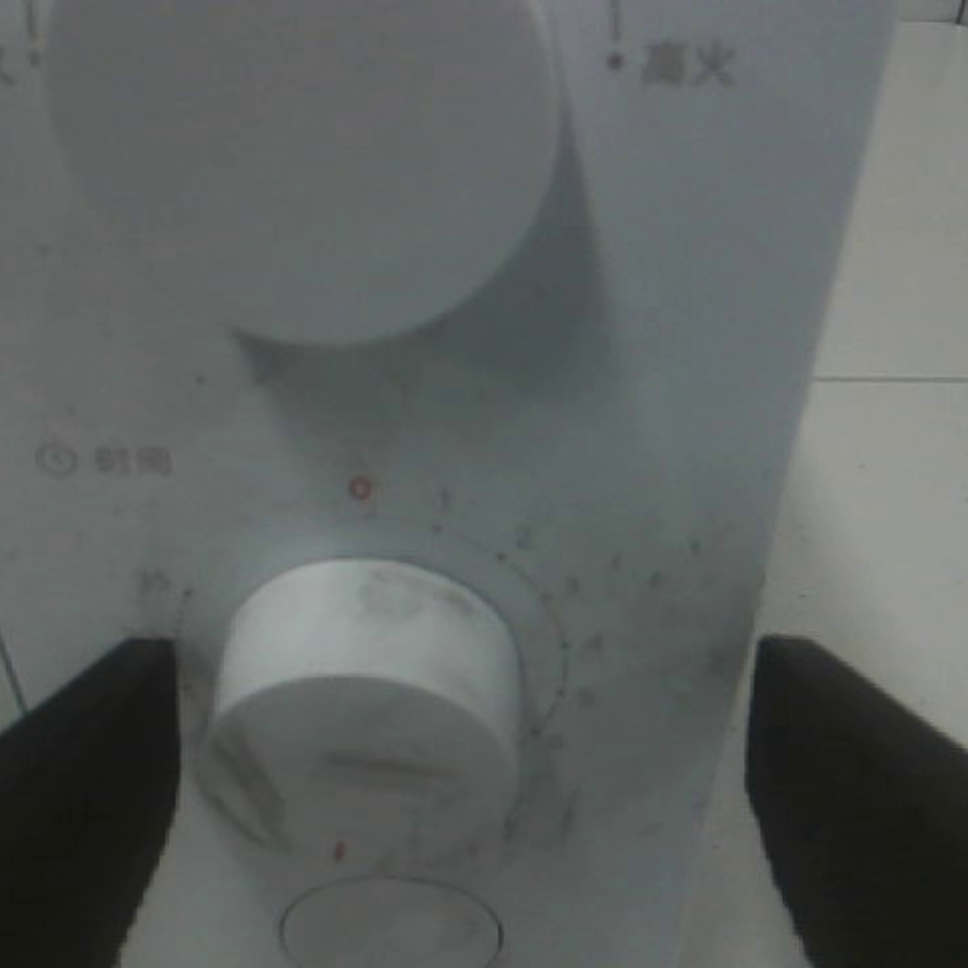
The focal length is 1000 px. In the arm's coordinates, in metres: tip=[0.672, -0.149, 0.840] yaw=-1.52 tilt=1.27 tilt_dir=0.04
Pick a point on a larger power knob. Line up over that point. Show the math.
Larger power knob: pixel (307, 164)
Where the gripper would land: (466, 705)
Error right in the picture ≈ -0.015 m
Error up in the picture ≈ -0.001 m
Picture right, in the arm's axes = (cos(yaw), sin(yaw)) = (cos(-1.52), sin(-1.52)) = (0.051, -0.999)
Picture up, in the arm's axes = (-sin(yaw), cos(yaw)) = (0.999, 0.051)
Move = error right * picture right + error up * picture up = -0.015 * (0.051, -0.999) + (-0.001) * (0.999, 0.051) = (-0.002, 0.015) m
Target = tip + move = (0.672, -0.149) + (-0.002, 0.015) = (0.670, -0.134) m
Distance to move = sqrt((-0.002)^2 + 0.015^2) = 0.015 m
Lined up before the move (within 0.02 m)? 0.015 < 0.02, so yes
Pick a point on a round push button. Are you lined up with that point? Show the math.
Round push button: pixel (396, 934)
Where the gripper would land: (466, 705)
Error right in the picture ≈ -0.009 m
Error up in the picture ≈ 0.005 m (measured in the arm's xy plane; from this camera angle, the point appears below the landing spot)
Picture right, in the arm's axes = (cos(yaw), sin(yaw)) = (cos(-1.52), sin(-1.52)) = (0.051, -0.999)
Picture up, in the arm's axes = (-sin(yaw), cos(yaw)) = (0.999, 0.051)
Move = error right * picture right + error up * picture up = -0.009 * (0.051, -0.999) + 0.005 * (0.999, 0.051) = (0.005, 0.009) m
Target = tip + move = (0.672, -0.149) + (0.005, 0.009) = (0.677, -0.140) m
Distance to move = sqrt(0.005^2 + 0.009^2) = 0.010 m
Lined up (within 0.02 m)? 0.010 < 0.02, so yes
